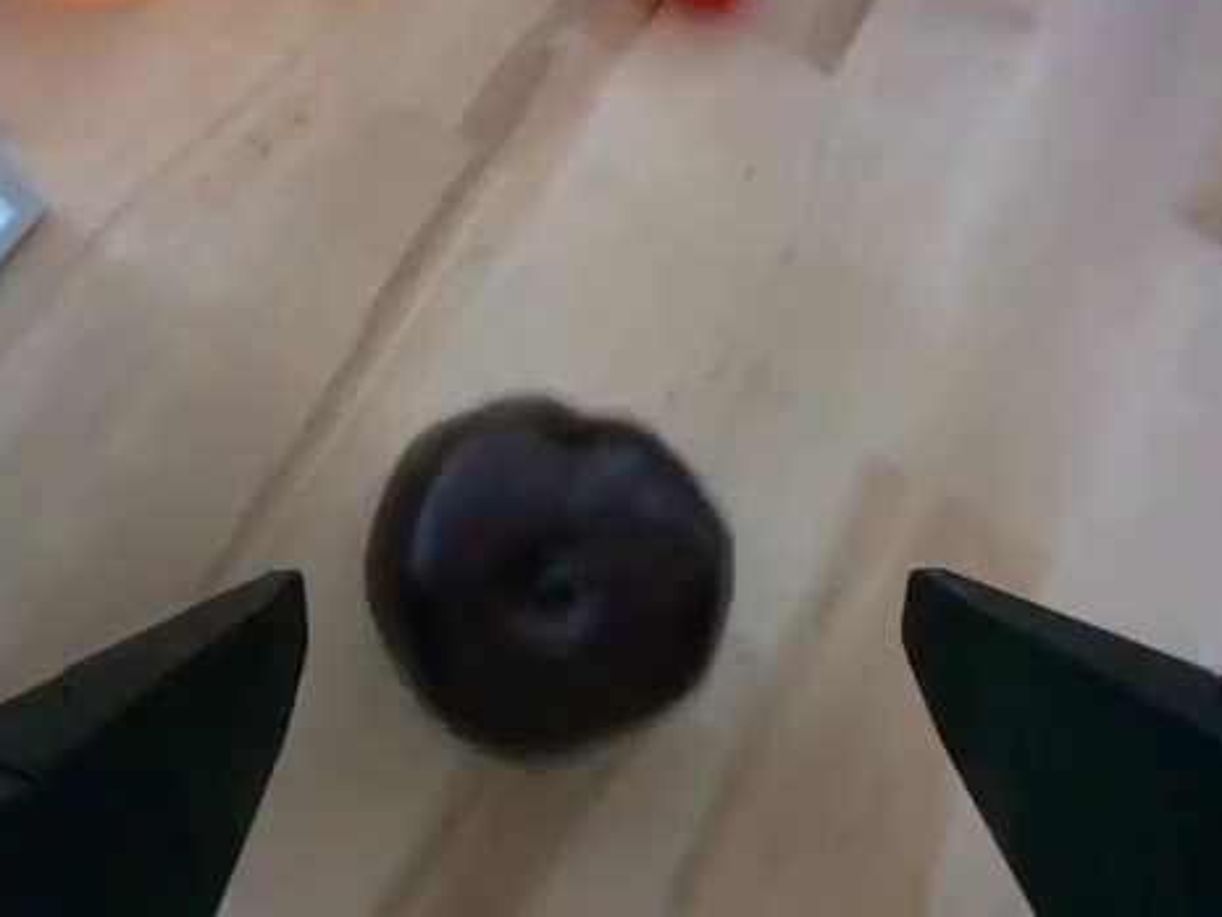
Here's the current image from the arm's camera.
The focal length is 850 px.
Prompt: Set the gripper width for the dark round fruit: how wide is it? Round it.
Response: My estimate is 5 cm.

